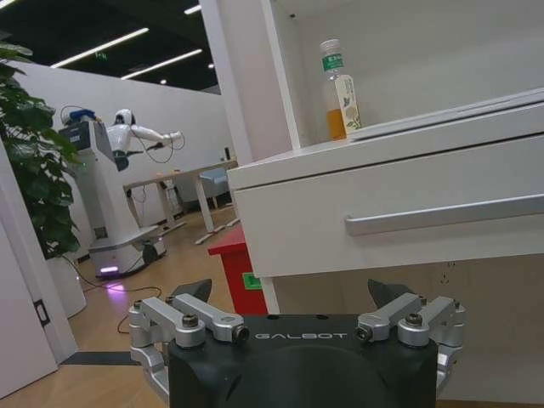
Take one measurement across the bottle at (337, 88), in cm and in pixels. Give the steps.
Actual span ≈ 6.0 cm
Edge pixels: (323, 91), (352, 85)
Span in pixels = √((352 - 323)² + (91 - 85)²) = 30 px
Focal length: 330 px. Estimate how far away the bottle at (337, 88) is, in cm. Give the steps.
Distance from the camera = focal length · actual span / span in pixels = 330 · 6.0 / 30 = 66.0 cm
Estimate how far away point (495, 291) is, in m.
0.81
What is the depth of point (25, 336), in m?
1.42
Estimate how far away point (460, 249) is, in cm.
35.6
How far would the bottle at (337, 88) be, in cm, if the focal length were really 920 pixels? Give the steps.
Distance from the camera = focal length · actual span / span in pixels = 920 · 6.0 / 30 = 184.0 cm
